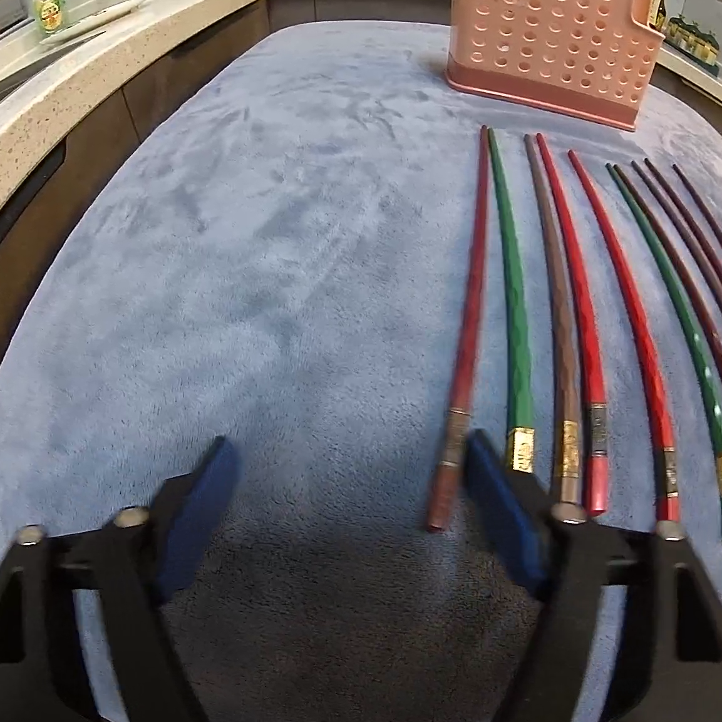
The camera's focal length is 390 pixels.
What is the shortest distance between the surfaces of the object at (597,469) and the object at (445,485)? 0.027 m
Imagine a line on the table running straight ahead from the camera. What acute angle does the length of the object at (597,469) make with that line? 5°
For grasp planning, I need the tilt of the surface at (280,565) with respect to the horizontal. 0°
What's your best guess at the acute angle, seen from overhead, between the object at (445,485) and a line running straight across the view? 76°
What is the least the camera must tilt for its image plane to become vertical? 63°
